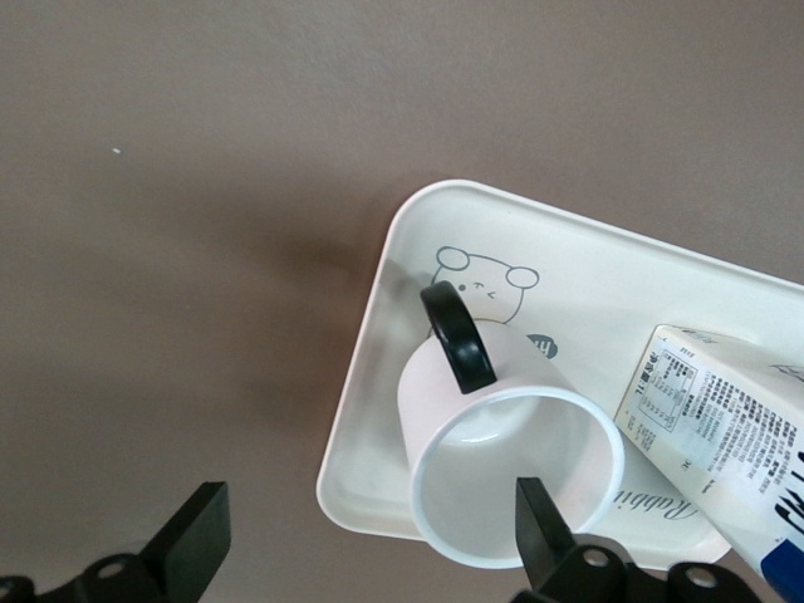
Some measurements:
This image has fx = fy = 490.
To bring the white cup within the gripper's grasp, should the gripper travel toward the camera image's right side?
yes
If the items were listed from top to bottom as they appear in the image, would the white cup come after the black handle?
yes
